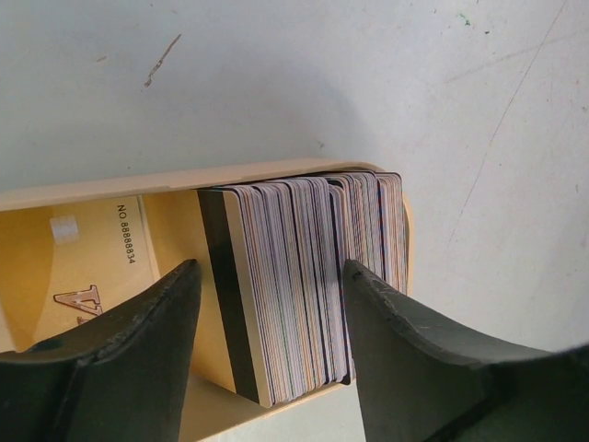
Question: Could you estimate how far pixel (x=367, y=122) is from the camera?
a) 8.4 inches
b) 4.2 inches
c) 16.8 inches
d) 33.7 inches
Answer: a

Question: Roughly how far is pixel (x=110, y=17) from pixel (x=372, y=126) in the actual scene?
a) 5.3 inches
b) 2.9 inches
Answer: a

Question: Quick check: how far is pixel (x=367, y=122) from pixel (x=64, y=185)?
a) 10.8 inches
b) 1.7 inches
c) 3.2 inches
d) 5.9 inches
Answer: d

Question: Which is the more distant of pixel (x=372, y=126) and pixel (x=356, y=296)?
a) pixel (x=356, y=296)
b) pixel (x=372, y=126)
Answer: b

Question: Not the pixel distance, the real one: how far is pixel (x=276, y=53) from pixel (x=190, y=72)?
a) 3.6 inches
b) 1.7 inches
c) 7.9 inches
Answer: b

Question: Depth estimate for pixel (x=110, y=17), please.
a) 8.3 inches
b) 5.7 inches
Answer: b

Question: How far away does pixel (x=276, y=53) sit from the point where this was shot?
a) 7.1 inches
b) 4.0 inches
Answer: a

Question: How far does pixel (x=190, y=72) lie from the point of view of this shot?
a) 6.4 inches
b) 12.5 inches
Answer: a

